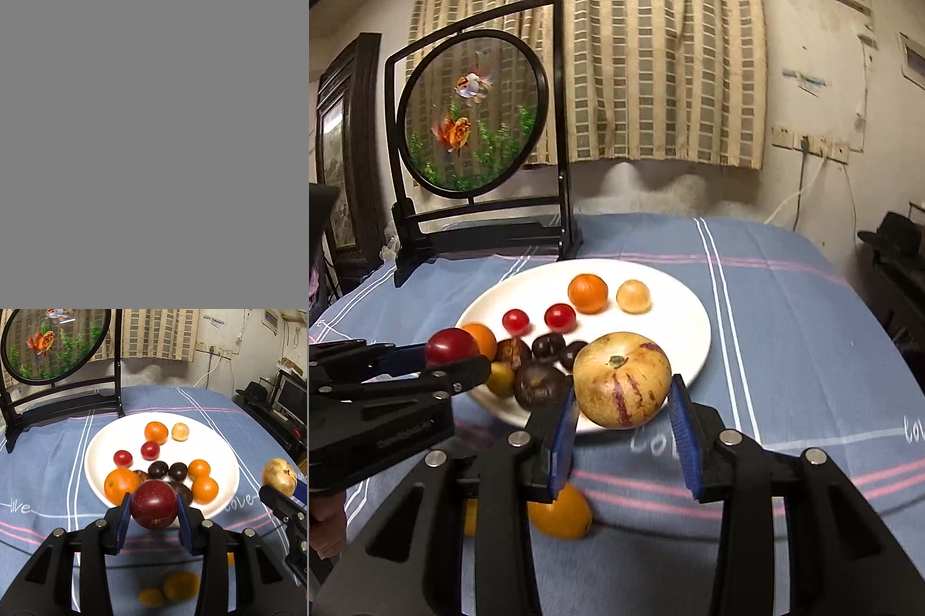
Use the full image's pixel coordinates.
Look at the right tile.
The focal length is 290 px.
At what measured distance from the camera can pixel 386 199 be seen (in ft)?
3.755

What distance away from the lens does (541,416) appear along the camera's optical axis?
9.0 cm

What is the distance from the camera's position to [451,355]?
152 millimetres

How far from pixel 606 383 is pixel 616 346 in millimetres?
17

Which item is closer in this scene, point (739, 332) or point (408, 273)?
point (739, 332)

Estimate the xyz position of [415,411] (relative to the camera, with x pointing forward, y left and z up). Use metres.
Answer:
(0.081, 0.072, -0.037)

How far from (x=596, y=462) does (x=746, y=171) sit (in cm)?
103.4

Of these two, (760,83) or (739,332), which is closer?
(739,332)

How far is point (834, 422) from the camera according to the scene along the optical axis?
0.176 metres

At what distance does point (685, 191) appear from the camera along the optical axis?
97.9cm

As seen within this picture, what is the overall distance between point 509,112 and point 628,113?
586 millimetres

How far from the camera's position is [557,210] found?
104.7 cm

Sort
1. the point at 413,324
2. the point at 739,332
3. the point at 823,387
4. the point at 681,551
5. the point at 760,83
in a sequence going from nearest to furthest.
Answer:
1. the point at 681,551
2. the point at 823,387
3. the point at 739,332
4. the point at 413,324
5. the point at 760,83

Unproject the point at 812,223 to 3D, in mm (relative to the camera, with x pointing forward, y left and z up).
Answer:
(907, -754, 330)

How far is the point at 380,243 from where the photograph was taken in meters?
1.133

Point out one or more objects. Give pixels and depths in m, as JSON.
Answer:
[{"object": "striped yellow melon", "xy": [623, 379], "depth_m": 0.098}, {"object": "fish screen", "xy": [474, 114], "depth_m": 0.341}, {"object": "white plate", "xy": [692, 313], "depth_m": 0.286}]

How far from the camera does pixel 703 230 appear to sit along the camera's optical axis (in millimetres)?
493

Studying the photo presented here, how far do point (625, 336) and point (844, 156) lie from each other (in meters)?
1.212
